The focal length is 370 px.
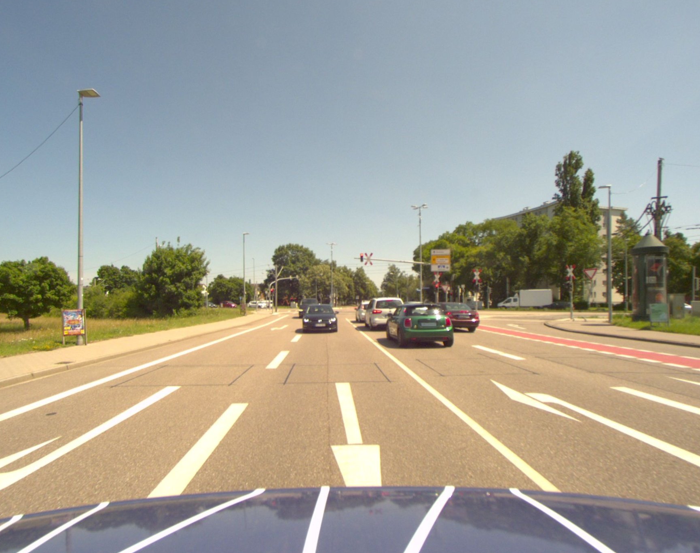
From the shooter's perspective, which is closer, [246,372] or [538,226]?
[246,372]

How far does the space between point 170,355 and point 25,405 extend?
5750mm

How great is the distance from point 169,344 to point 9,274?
26.6m

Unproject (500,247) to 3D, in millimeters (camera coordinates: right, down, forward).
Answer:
(26686, -4944, 68569)

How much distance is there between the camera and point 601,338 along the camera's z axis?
58.0 ft

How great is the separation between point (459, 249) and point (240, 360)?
231ft

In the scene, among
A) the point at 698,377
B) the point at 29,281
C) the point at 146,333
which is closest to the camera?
the point at 698,377

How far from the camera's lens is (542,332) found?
19888 mm

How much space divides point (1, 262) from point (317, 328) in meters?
32.9

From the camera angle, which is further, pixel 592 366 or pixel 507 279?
pixel 507 279

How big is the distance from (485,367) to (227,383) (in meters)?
5.97

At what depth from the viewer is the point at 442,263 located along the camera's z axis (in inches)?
1454

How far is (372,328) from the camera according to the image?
19.0 meters

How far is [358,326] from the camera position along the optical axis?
75.3ft

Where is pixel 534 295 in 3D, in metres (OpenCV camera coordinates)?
(28.37, 3.16, 59.35)

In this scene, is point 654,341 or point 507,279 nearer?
point 654,341

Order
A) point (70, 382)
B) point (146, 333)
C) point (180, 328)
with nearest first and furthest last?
point (70, 382), point (146, 333), point (180, 328)

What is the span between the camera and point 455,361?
9.85 meters

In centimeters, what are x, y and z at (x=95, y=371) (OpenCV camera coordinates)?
(-636, 236, 860)

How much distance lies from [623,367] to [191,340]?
50.3ft

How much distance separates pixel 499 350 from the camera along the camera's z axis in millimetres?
11852

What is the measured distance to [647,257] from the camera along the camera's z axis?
72.3ft

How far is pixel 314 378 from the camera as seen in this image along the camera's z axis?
7.82 meters
